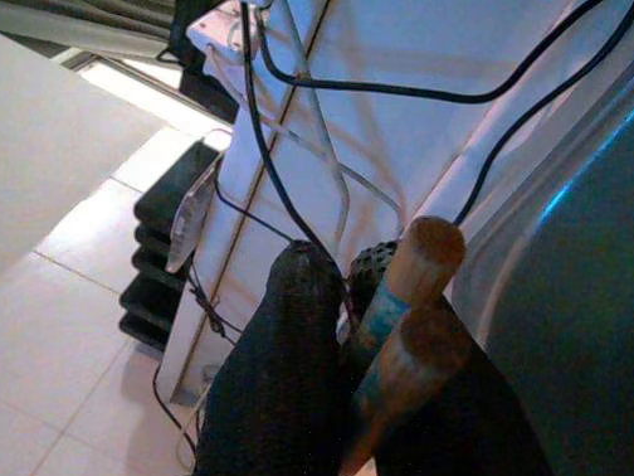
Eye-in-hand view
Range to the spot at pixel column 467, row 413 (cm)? Close to 6.3 cm.
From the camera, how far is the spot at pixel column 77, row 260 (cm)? I'd say 105.0 cm.
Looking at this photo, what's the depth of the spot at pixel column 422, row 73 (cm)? Looks like 40.3 cm.
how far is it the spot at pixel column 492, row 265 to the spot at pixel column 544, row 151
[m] It's about 0.095 m.
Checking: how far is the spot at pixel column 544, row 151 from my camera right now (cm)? It's 38.3 cm away.
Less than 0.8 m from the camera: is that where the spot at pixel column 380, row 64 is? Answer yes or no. yes
